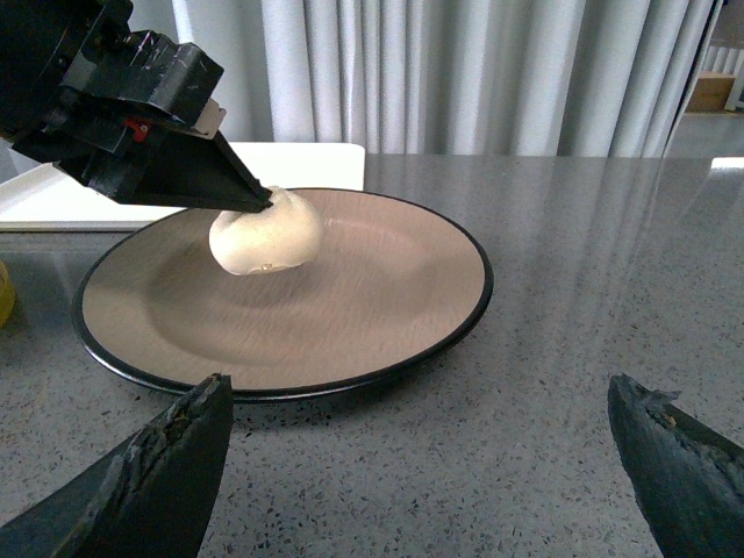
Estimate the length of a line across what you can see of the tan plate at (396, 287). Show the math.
True span ≈ 20.9 cm
Edges: (79, 334), (487, 260)
Span in the image = sqrt((487 - 79)^2 + (334 - 260)^2) = 415 px
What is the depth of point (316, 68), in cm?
59.7
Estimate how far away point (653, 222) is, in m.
0.449
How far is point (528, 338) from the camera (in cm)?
28.5
